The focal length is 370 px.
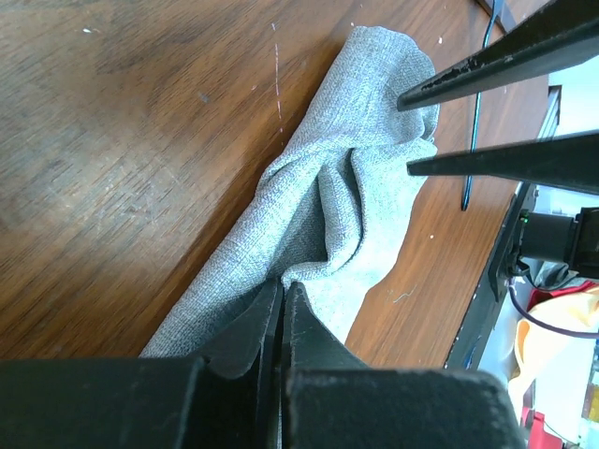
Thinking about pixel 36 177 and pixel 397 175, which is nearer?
pixel 36 177

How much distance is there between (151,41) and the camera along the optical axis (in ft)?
0.34

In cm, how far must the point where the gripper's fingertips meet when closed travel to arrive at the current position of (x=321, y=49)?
10.3

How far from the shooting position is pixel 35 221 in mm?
88

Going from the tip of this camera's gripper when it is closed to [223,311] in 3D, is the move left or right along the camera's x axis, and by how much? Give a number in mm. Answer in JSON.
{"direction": "left", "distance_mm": 19}

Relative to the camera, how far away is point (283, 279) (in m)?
0.14

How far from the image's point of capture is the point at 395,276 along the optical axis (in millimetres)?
249

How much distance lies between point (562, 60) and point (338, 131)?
0.07m

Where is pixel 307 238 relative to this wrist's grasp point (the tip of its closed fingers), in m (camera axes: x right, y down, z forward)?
(0.009, -0.020, 0.001)

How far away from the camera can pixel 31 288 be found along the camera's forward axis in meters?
0.09

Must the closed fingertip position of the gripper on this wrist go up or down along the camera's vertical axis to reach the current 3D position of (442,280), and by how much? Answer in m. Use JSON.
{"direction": "down", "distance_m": 0.023}

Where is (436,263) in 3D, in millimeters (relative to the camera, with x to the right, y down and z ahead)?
(111, 30, 308)

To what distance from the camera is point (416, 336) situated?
0.30 metres

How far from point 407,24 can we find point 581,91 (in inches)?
22.70

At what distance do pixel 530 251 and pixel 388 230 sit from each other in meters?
0.41

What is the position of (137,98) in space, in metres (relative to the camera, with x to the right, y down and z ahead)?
(-0.047, -0.036, 0.102)

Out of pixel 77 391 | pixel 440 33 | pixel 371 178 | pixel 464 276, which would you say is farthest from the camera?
pixel 464 276

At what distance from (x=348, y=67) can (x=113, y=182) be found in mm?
98

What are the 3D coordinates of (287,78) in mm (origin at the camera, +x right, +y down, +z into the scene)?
(-7, -59, 144)

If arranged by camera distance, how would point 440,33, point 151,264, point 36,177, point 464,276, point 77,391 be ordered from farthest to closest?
point 464,276
point 440,33
point 151,264
point 36,177
point 77,391

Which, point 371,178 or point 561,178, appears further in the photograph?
point 371,178

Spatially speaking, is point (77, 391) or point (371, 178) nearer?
point (77, 391)

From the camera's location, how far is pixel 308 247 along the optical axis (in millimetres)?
150

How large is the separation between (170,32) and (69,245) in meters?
0.07

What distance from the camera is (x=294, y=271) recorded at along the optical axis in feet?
0.45

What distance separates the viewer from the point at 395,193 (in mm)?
173
